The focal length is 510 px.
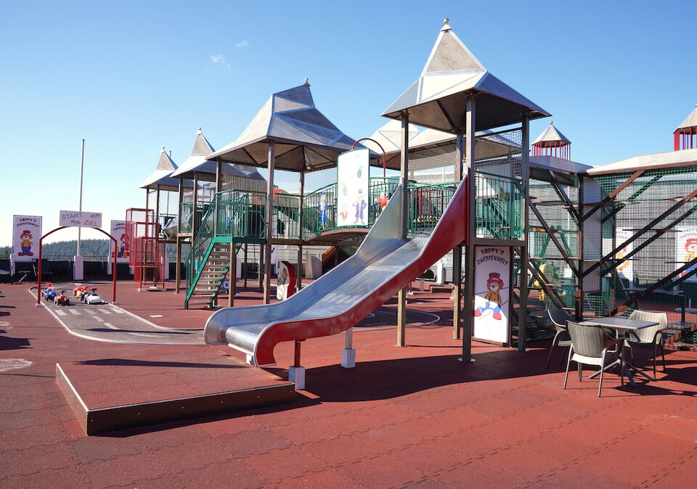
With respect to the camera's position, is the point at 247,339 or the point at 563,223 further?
the point at 563,223

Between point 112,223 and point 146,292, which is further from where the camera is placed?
point 112,223

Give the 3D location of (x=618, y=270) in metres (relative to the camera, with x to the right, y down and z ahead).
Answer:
(12.21, 1.16, 22.88)

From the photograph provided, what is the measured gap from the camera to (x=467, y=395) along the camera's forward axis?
276 inches

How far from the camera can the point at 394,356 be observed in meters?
9.70

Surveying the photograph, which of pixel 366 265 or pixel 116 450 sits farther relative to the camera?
pixel 366 265

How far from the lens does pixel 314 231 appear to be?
15586mm

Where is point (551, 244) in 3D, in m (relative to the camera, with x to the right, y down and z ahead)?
(7.04, -0.01, 17.58)

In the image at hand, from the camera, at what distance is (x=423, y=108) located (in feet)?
34.7

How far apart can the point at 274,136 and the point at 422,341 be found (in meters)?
6.81

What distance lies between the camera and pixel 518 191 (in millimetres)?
10758

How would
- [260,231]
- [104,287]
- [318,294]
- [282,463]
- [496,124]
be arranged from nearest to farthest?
1. [282,463]
2. [318,294]
3. [496,124]
4. [260,231]
5. [104,287]

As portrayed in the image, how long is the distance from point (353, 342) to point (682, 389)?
6187 mm

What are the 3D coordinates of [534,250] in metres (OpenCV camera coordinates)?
(5.81, 0.19, 15.82)

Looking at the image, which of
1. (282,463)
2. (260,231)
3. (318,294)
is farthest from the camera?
(260,231)

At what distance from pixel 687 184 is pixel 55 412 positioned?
15.1 metres

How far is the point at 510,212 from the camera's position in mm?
10570

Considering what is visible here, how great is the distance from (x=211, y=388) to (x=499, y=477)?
11.2 ft

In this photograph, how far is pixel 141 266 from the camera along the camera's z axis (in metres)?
25.2

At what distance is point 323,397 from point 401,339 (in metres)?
4.24

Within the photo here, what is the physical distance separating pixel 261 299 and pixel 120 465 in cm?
1620

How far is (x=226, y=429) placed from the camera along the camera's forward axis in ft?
17.7

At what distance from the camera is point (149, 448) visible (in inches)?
189
